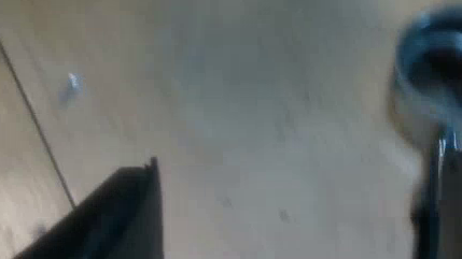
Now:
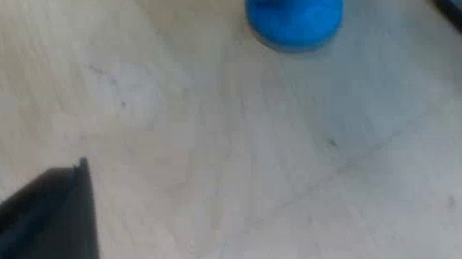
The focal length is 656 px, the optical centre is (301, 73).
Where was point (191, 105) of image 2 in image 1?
out of view
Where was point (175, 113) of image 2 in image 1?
out of view
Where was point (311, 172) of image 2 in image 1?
out of view
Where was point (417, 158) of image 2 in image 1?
out of view
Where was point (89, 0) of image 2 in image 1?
out of view
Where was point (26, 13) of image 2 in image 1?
out of view
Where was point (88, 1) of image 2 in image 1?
out of view
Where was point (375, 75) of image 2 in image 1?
out of view
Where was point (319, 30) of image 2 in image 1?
out of view
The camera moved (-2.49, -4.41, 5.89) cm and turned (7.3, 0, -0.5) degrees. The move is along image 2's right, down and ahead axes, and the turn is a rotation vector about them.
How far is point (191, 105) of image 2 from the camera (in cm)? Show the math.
In image 1: out of view, so can't triangulate
Depth ≈ 31.9 cm
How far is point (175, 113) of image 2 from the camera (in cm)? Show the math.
In image 1: out of view, so can't triangulate
Depth ≈ 31.6 cm
